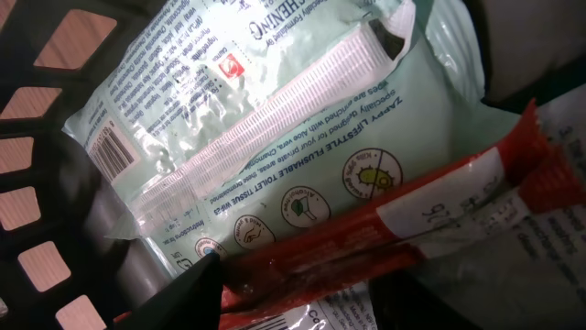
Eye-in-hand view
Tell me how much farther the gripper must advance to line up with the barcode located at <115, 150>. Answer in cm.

1.6 centimetres.

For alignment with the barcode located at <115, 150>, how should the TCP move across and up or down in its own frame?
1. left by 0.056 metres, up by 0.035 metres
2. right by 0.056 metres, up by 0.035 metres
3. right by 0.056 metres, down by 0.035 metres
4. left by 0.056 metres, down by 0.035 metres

1

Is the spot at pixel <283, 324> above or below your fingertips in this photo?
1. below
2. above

1

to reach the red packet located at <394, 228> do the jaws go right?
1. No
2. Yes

2

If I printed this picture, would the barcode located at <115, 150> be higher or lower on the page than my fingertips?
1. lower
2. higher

2

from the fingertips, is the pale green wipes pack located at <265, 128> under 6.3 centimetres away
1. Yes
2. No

1

